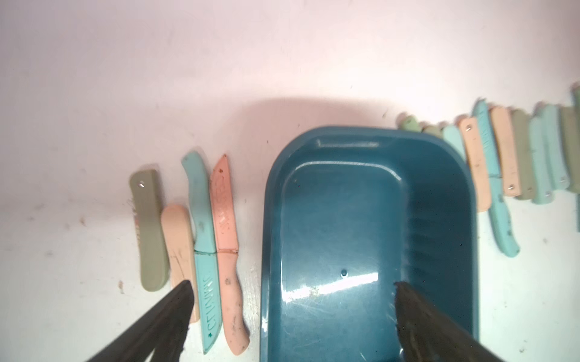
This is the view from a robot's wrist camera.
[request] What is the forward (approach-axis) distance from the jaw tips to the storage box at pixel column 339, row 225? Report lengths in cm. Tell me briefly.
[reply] 9.8 centimetres.
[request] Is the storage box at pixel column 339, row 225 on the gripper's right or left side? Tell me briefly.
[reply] That's right.
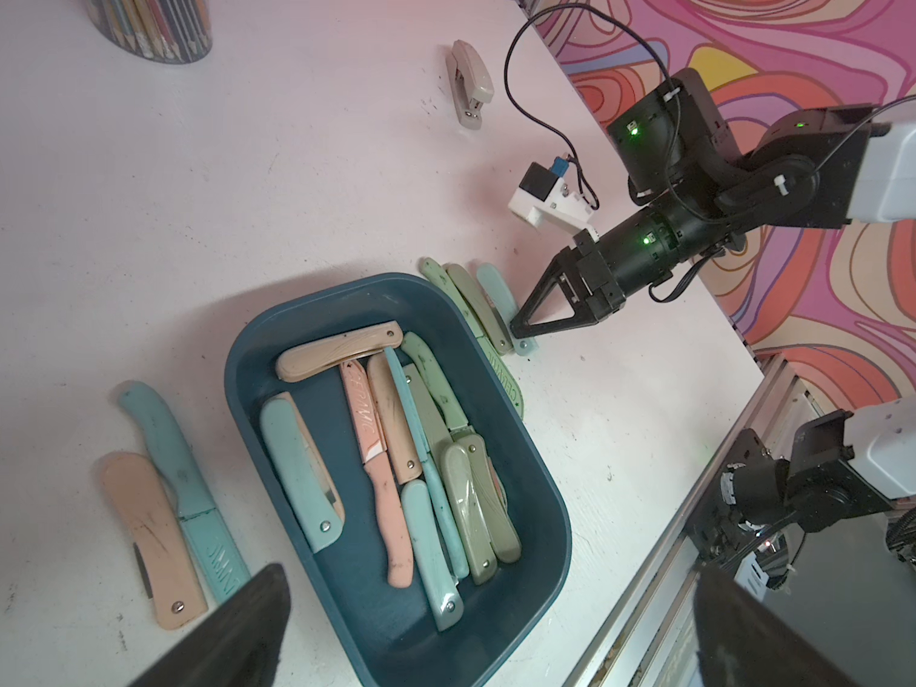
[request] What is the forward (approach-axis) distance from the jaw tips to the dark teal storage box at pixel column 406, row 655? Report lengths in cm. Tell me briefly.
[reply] 9.0 centimetres.
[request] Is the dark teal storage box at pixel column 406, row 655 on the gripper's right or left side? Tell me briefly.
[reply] That's left.
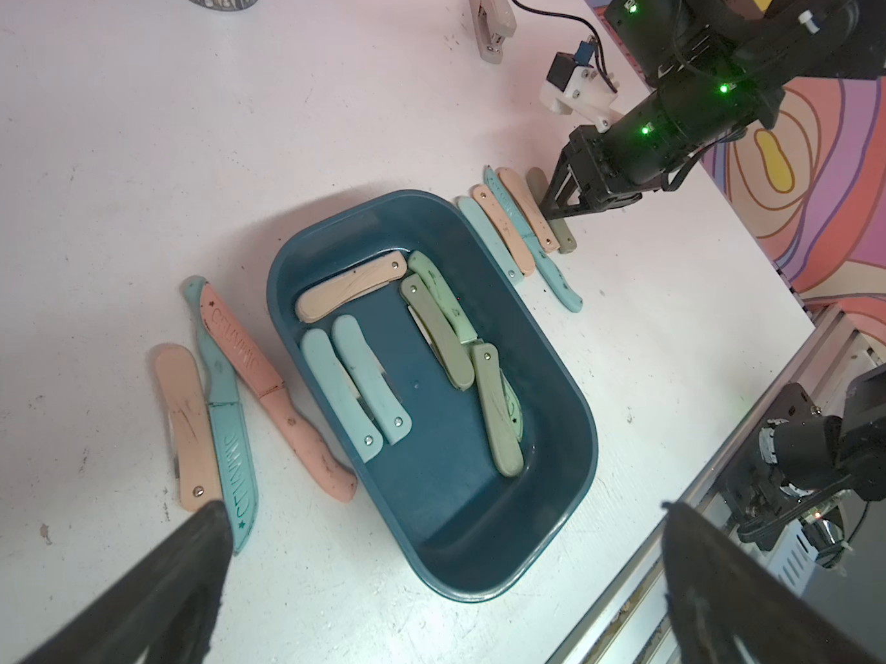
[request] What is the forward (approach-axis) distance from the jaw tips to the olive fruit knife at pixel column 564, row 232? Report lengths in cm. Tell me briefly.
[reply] 36.4 centimetres.
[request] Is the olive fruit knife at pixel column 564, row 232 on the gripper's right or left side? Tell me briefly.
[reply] That's right.
